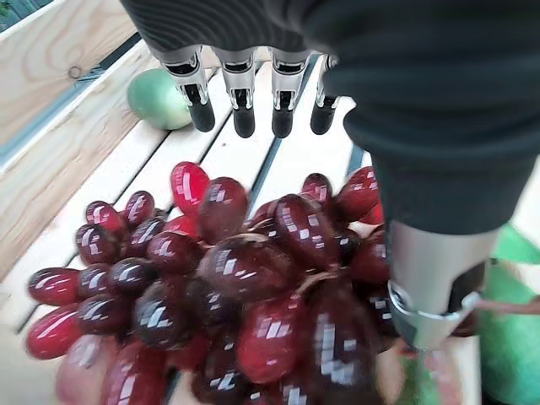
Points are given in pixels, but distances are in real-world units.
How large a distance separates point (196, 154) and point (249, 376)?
228 millimetres

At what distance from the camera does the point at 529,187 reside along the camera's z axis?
16.7 cm

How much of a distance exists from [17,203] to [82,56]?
163 millimetres

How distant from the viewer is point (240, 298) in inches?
3.43

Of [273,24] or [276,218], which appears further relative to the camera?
[276,218]

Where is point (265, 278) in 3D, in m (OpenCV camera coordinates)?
(-0.003, 0.020, 0.086)

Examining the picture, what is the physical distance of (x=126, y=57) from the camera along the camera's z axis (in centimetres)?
31.6

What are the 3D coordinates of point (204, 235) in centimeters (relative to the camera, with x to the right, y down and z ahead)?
(-3.0, 0.8, 11.2)

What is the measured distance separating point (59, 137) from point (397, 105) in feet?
1.056

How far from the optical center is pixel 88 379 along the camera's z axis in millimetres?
98

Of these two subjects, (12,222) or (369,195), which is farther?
(12,222)

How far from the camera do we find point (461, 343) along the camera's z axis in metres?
0.127

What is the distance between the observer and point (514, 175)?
1.97 inches

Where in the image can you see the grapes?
(229, 288)

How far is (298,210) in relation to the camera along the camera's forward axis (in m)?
0.104

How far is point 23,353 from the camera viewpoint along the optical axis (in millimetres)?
179

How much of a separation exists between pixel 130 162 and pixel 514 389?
1.111 ft
